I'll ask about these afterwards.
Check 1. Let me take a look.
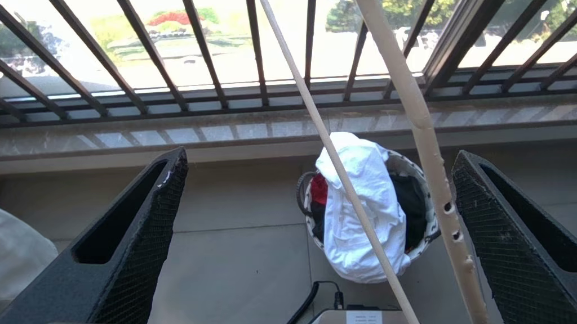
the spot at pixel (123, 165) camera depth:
4.4 feet
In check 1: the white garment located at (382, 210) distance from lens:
3.1 feet
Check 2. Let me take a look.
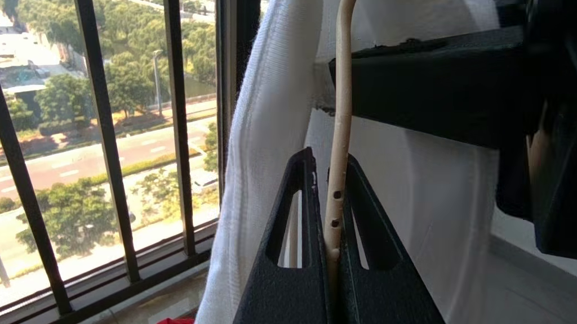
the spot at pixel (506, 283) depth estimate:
4.1 feet
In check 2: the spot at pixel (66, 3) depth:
1.6 feet
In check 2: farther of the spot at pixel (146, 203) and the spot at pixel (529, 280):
the spot at pixel (529, 280)
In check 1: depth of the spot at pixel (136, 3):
2.5 feet
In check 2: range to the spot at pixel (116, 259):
2.4 feet
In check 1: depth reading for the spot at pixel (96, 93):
3.6 feet
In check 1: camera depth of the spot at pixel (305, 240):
4.4 feet
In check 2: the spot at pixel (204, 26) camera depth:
2.1 feet
